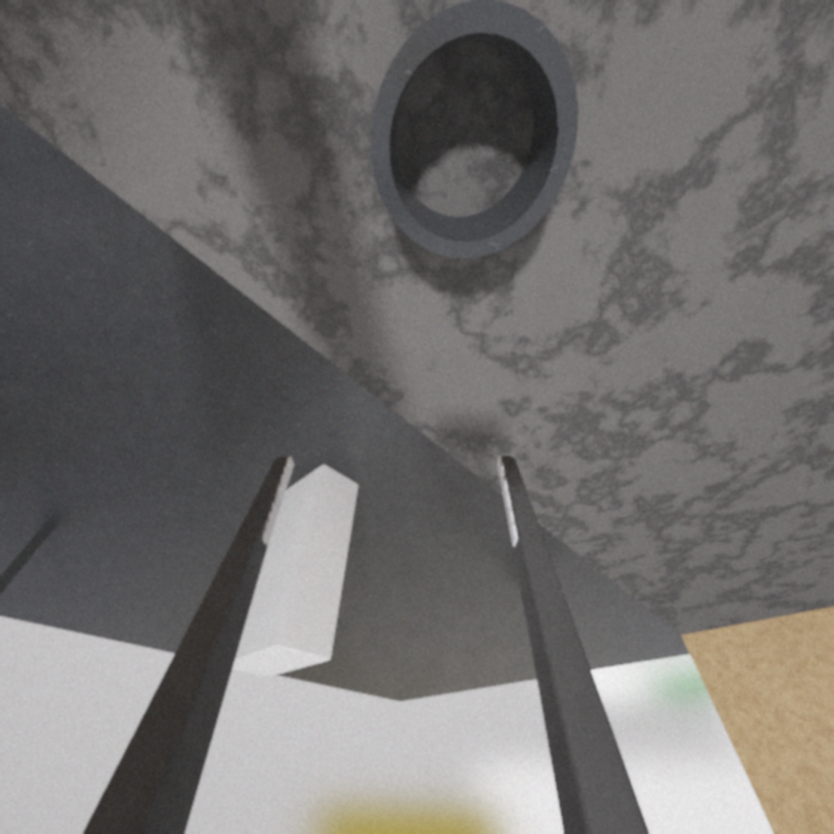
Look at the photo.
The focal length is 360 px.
sideways alignment to the roll of tape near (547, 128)	Right by 69 millimetres.
the roll of tape depth from viewpoint	173 millimetres.
left or right from the fingertips to point (163, 6)	Left.
gripper advance to level with point (163, 6)	175 millimetres.
point (589, 188) side relative to gripper (left/right)	Right.
